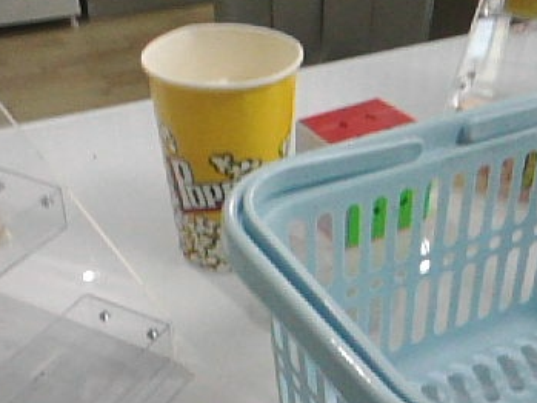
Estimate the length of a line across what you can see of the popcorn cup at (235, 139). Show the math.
Physical size ≈ 10.1 cm
Endpoints: (164, 155), (293, 128)
Size in pixels = sqrt((293 - 164)^2 + (155 - 128)^2) = 132 px
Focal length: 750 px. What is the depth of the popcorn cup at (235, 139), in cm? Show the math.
Distance = focal length * physical size / size in pixels = 750 * 10.1 / 132 = 57.4 cm
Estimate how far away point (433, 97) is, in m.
0.881
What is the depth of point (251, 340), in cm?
57.6
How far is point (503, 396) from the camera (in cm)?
51.3
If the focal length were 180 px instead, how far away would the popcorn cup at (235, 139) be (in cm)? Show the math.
Distance = focal length * physical size / size in pixels = 180 * 10.1 / 132 = 13.8 cm
